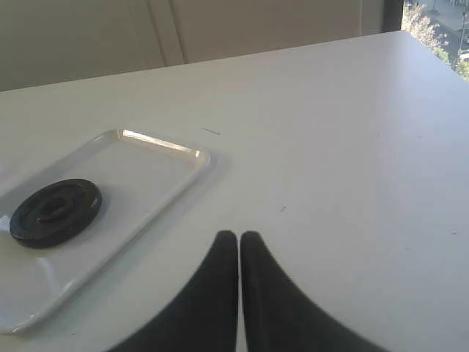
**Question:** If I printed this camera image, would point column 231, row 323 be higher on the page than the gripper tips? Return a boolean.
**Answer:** false

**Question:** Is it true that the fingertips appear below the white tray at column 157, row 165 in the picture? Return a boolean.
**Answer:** true

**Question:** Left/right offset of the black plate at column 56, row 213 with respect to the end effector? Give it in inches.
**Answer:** left: 7.0

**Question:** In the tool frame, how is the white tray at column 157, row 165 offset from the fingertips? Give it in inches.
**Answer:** left: 3.5, then down: 3.3, then forward: 12.1

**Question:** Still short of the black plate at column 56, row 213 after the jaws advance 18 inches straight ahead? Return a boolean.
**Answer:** false

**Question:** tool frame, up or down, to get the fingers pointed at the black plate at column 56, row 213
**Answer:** down

